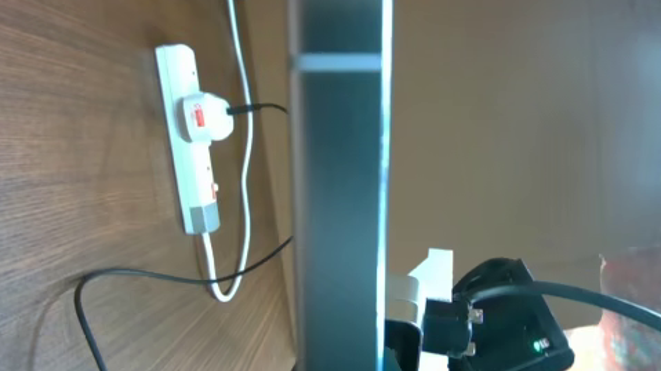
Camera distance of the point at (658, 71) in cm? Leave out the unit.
81.6
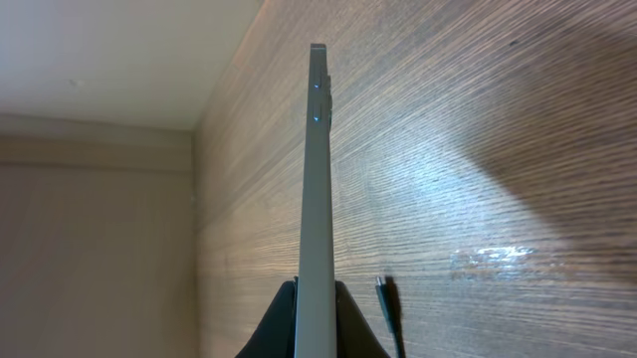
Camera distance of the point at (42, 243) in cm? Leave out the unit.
66.7
